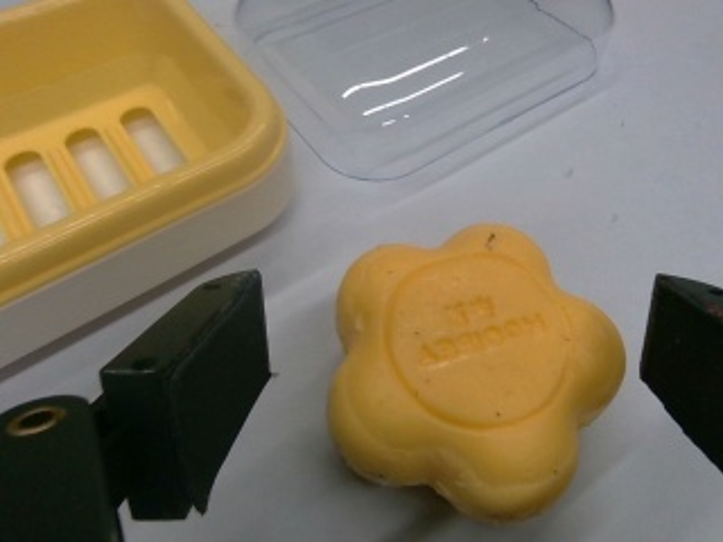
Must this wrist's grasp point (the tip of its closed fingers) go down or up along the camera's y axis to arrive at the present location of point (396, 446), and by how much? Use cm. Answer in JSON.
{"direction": "down", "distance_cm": 2.4}

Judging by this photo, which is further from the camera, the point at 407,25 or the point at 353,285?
the point at 407,25

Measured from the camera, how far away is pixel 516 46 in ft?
0.66

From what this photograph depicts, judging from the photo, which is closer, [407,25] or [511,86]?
[511,86]

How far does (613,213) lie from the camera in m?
0.15

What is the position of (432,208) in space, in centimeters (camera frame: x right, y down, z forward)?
(2.3, -2.0, 15.6)

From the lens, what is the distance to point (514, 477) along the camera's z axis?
0.275 feet

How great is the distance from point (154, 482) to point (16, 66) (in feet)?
0.48

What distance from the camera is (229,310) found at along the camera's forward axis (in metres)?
0.08

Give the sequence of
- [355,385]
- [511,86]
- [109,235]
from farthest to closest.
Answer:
[511,86] > [109,235] > [355,385]

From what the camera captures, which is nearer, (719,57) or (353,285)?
(353,285)

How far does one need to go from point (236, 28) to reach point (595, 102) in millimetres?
148

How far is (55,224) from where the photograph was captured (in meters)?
0.11

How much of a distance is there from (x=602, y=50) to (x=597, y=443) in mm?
165

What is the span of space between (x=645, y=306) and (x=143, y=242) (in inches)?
5.32

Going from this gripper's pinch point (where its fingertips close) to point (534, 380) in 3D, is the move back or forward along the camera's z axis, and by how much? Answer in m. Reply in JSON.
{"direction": "back", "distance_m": 0.022}

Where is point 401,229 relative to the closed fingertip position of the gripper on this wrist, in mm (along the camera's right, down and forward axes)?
(-8, -21, 40)

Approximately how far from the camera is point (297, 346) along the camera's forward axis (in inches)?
5.22

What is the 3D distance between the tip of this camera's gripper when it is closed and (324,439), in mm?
45

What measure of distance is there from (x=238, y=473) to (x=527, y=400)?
0.07m

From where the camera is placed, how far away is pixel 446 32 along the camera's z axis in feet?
0.67

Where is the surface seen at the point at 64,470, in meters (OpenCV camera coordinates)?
(-0.031, 0.021, 0.055)

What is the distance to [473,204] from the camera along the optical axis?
0.16m

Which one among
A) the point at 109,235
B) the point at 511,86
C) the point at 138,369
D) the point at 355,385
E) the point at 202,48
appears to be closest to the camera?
the point at 138,369

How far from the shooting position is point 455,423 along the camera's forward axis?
87 millimetres

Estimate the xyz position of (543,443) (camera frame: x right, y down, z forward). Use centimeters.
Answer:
(3.3, 3.1, 8.5)

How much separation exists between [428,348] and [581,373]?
0.03m
